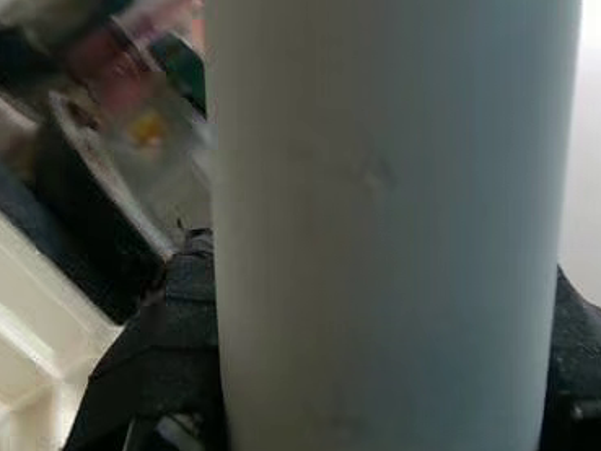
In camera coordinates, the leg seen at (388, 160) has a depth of 5.6 centimetres.
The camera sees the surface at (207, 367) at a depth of 6.5 centimetres.
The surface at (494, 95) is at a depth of 5.7 centimetres.
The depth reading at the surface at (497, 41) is 5.8 centimetres.
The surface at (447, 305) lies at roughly 5.5 centimetres from the camera.
